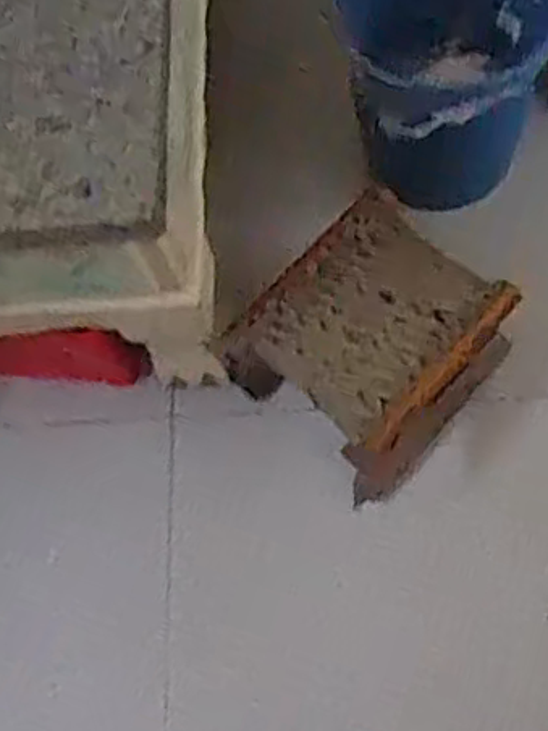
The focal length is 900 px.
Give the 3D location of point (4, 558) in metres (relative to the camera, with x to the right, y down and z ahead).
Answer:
(-0.342, 0.249, 1.176)

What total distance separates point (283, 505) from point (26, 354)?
367mm

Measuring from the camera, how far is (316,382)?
983 millimetres

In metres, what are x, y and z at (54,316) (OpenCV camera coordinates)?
(-0.223, -0.048, 0.962)

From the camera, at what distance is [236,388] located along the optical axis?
3.743 feet

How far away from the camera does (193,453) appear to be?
3.798 feet

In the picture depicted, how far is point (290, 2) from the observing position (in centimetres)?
141.2

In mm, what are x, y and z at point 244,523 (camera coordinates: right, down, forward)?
(-36, 204, 1159)

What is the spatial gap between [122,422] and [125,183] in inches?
18.44

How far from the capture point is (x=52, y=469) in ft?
3.853

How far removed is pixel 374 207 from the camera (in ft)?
3.371

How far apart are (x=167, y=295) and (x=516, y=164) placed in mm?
628

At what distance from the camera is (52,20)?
81.4 centimetres

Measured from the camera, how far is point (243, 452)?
115.2 cm

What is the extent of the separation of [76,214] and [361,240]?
37.3 centimetres

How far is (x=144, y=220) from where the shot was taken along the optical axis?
75.6cm

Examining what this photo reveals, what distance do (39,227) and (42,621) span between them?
0.611m
